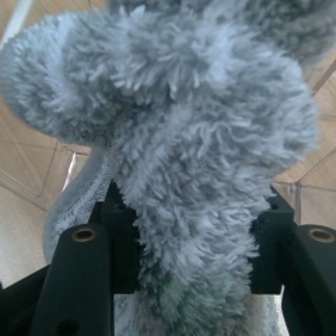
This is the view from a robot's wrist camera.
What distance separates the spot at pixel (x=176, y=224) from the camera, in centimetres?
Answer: 7.4 cm.
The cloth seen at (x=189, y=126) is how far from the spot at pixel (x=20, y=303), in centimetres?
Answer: Around 5.1 cm, point to point.
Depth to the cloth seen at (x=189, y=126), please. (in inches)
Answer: About 2.7 in from the camera.
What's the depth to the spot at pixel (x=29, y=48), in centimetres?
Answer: About 7.4 cm from the camera.
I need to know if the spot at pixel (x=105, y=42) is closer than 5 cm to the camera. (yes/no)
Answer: No.
